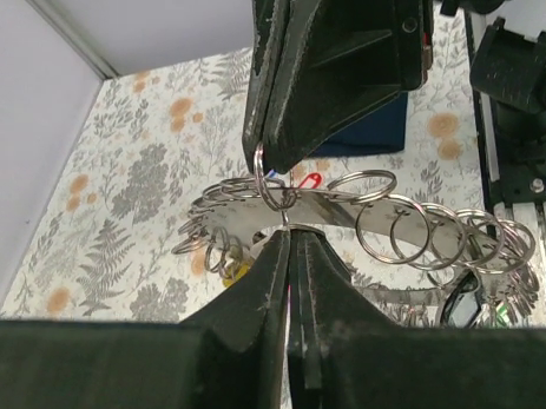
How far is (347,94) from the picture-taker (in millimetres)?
171

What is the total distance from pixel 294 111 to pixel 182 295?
0.50m

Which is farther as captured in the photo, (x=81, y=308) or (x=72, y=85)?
(x=72, y=85)

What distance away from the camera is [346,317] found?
8.1 cm

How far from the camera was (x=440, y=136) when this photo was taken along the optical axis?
0.56 m

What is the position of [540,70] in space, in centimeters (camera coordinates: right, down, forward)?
(24.1, -12.1, 39.1)

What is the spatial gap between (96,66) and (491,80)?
807 millimetres

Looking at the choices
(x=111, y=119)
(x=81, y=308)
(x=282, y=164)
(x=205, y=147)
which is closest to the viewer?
(x=282, y=164)

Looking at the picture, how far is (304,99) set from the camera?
0.14 m

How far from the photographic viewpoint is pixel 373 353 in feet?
0.11

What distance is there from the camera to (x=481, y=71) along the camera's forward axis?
43.2cm

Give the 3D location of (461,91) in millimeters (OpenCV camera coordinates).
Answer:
(248, -149, 582)

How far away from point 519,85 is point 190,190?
461 mm

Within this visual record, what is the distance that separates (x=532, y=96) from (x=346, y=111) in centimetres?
32.7

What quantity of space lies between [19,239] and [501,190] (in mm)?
745

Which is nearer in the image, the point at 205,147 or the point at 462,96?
the point at 462,96

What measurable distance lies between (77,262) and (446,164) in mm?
550

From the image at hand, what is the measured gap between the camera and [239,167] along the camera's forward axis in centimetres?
67.4

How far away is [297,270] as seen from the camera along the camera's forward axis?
10.9 cm

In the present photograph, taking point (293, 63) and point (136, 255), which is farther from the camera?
point (136, 255)

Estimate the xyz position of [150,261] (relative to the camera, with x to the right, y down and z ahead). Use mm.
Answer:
(-170, 78, 654)

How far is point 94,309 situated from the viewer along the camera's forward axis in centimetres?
65.1

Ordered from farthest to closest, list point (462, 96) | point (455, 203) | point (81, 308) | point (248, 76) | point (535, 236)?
point (248, 76) → point (81, 308) → point (462, 96) → point (455, 203) → point (535, 236)
